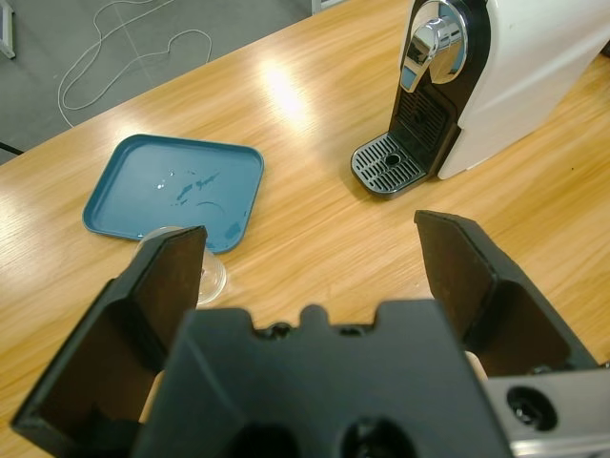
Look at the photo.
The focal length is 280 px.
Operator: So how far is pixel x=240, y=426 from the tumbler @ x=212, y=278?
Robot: Estimated: 33.8 cm.
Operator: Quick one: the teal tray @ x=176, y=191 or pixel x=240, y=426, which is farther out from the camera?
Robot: The farther one is the teal tray @ x=176, y=191.
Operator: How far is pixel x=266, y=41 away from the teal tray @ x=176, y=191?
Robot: Roughly 33.4 cm.
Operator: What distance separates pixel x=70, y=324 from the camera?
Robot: Somewhere near 35.1 cm.
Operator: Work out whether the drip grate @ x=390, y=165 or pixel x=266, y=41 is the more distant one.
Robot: Pixel x=266, y=41, by depth.
